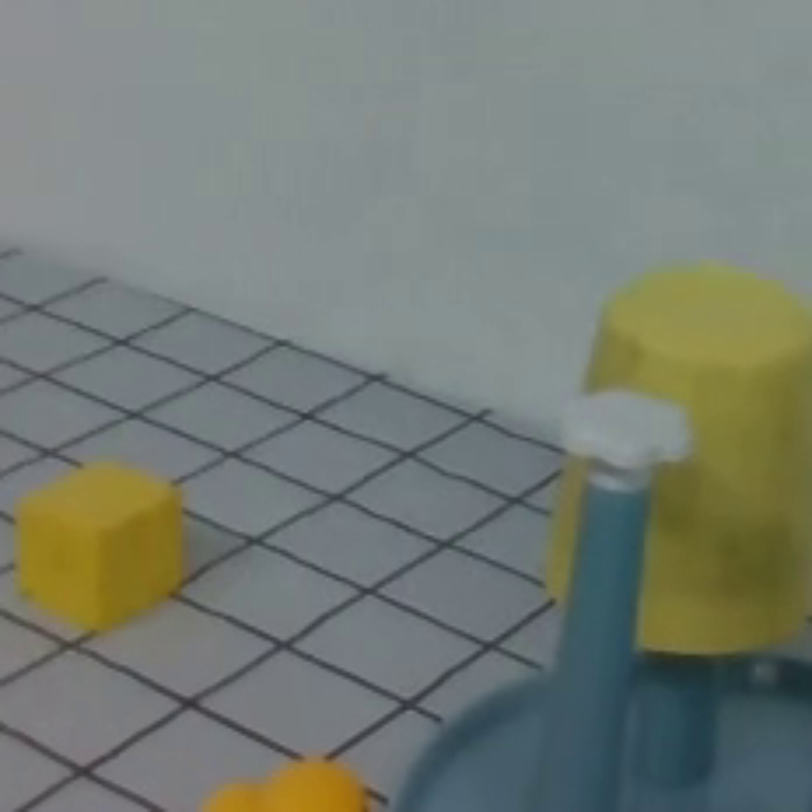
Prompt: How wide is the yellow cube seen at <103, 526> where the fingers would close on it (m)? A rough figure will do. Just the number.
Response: 0.04

